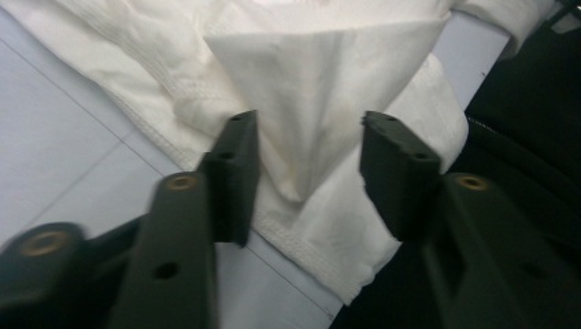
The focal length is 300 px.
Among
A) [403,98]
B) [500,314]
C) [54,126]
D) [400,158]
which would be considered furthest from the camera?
[403,98]

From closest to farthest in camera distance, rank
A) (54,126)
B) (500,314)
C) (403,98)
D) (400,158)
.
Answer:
1. (500,314)
2. (400,158)
3. (54,126)
4. (403,98)

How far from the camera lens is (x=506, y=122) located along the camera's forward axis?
7.00 inches

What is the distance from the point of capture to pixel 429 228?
0.267 ft

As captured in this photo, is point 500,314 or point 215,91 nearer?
point 500,314

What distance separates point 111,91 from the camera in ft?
0.373

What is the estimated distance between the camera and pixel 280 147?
103 millimetres

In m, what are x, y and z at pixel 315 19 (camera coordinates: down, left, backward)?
(-0.064, -0.011, -0.130)

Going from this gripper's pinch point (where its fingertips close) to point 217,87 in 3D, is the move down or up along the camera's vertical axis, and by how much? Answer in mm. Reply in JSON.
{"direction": "up", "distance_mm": 26}

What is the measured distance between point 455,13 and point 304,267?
162 mm

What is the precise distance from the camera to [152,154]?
115 mm

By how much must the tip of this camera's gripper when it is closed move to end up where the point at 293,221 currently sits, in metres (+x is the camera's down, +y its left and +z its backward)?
(0.027, 0.003, -0.011)

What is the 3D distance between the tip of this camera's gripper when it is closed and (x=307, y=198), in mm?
22

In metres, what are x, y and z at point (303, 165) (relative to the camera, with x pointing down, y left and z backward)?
(0.000, -0.004, -0.102)

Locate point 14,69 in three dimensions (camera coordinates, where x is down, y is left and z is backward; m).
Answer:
(-0.036, 0.104, -0.112)

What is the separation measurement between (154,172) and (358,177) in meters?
0.083

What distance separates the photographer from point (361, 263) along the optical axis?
0.396ft

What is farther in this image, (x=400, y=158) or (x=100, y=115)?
(x=100, y=115)

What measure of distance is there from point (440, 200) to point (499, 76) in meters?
0.154

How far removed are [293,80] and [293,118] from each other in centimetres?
1.2

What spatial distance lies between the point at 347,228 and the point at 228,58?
80 millimetres

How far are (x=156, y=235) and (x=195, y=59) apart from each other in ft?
0.286

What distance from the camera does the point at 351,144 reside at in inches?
4.64

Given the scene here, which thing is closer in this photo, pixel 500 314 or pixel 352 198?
pixel 500 314

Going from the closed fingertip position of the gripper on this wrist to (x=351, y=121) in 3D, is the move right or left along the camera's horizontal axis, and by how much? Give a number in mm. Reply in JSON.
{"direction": "right", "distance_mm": 18}

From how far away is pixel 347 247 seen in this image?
0.121 meters

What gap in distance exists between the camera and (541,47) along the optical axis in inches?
7.59
